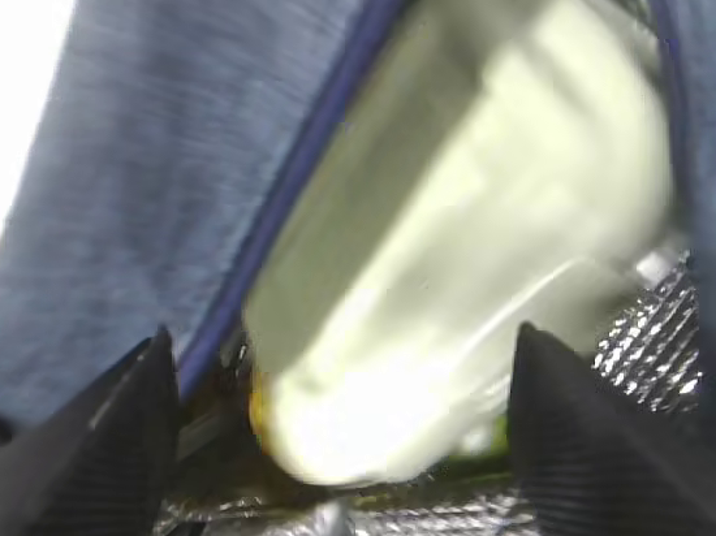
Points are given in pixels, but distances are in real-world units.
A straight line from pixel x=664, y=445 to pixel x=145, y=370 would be 7.5 cm long.
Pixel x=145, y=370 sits 10.2 cm from the camera.
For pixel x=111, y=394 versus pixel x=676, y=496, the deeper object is pixel x=111, y=394.
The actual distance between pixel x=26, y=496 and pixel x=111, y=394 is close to 2.4 cm.
